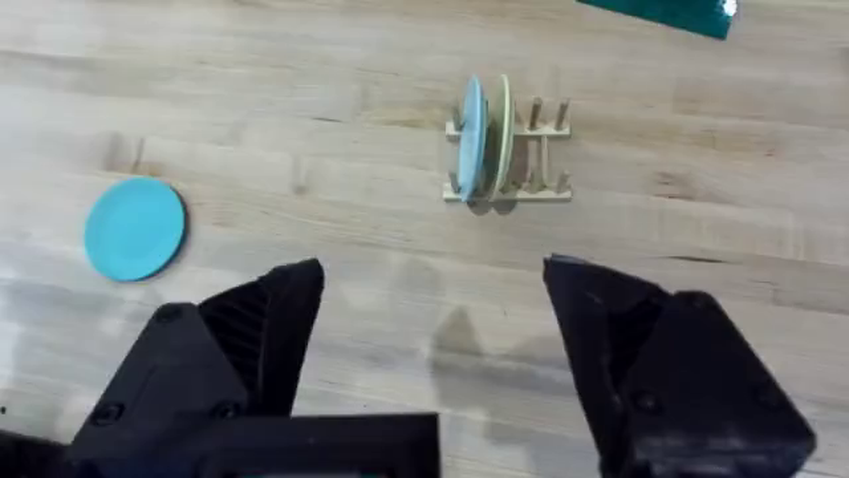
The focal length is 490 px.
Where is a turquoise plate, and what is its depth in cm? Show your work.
Pixel: (134, 230)
Endpoints: (136, 177), (136, 280)
Size in the image = 280 - 177 = 103 px
Real size ≈ 11.7 cm
Distance from the camera = focal length * real size / size in the image = 490 * 11.7 / 103 = 55.7 cm
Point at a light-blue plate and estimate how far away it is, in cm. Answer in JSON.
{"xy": [474, 133], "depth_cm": 41.4}
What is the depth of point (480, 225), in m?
0.493
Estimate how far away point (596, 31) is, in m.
0.527
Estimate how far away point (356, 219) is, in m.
0.509
